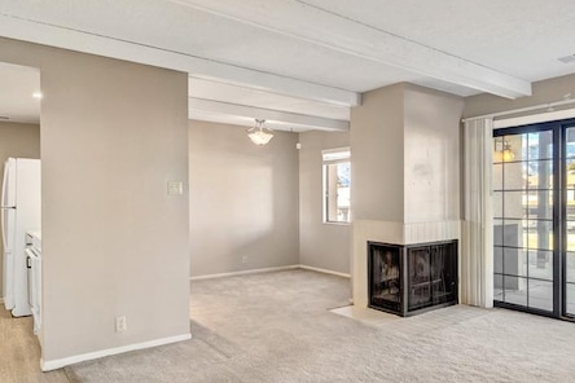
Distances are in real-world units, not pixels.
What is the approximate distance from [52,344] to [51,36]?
2.35 metres

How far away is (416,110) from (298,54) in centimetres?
173

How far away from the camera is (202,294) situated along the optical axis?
6.11m

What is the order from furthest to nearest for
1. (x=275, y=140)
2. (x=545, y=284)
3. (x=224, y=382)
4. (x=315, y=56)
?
(x=275, y=140), (x=545, y=284), (x=315, y=56), (x=224, y=382)

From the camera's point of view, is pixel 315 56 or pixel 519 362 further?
pixel 315 56

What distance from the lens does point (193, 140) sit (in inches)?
287

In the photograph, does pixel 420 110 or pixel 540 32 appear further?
pixel 420 110

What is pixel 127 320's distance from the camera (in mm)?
3842

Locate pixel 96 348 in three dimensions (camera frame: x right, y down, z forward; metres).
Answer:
(-1.59, 1.32, 3.70)

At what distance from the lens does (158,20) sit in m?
3.24

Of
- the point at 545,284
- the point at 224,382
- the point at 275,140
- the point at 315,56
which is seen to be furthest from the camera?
the point at 275,140

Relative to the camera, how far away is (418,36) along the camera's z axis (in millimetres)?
3615

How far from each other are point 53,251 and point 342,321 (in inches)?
111

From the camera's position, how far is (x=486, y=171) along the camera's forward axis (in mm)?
5196

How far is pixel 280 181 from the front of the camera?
8.29m

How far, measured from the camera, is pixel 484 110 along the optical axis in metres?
5.29

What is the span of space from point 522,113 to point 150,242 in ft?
13.9

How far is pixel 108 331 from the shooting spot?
376cm

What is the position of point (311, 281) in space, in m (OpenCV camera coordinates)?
(0.39, 1.45, 6.97)

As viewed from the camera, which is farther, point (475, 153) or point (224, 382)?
point (475, 153)

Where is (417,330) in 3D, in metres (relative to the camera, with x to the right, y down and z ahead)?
(1.31, 1.40, 4.29)

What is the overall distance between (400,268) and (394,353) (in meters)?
1.37

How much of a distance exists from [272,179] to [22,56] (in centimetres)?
513
